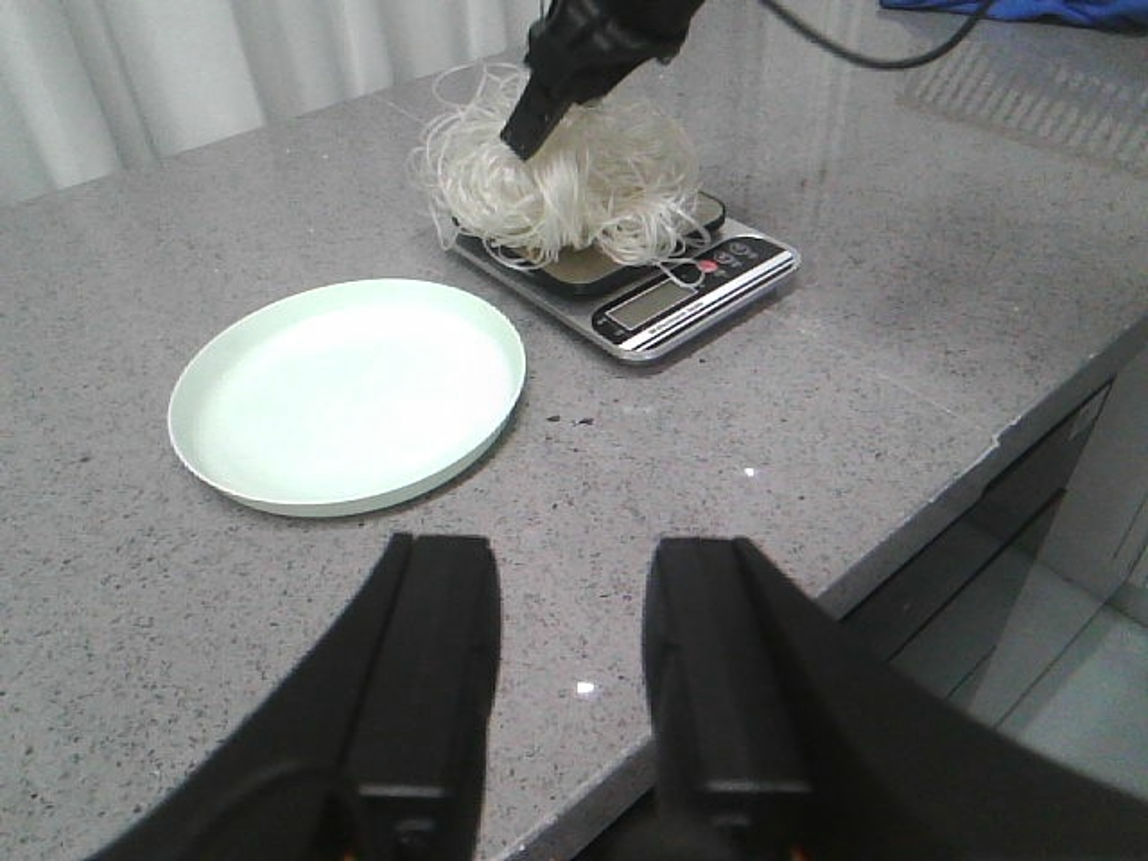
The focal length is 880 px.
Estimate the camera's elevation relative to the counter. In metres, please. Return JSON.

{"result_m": 0.306}

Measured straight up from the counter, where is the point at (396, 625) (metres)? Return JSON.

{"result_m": 0.229}

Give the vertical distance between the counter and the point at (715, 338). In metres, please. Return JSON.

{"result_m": 0.000}

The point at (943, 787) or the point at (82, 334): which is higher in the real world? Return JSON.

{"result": "point at (943, 787)"}

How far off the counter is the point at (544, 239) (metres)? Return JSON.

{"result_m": 0.054}

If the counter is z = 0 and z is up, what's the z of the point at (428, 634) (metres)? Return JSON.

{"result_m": 0.229}

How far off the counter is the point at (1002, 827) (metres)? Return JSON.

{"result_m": 0.243}

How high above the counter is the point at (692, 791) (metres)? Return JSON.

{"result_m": 0.228}

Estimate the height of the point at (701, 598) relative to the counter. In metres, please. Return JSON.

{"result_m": 0.223}

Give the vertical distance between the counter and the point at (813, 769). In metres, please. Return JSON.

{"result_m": 0.230}

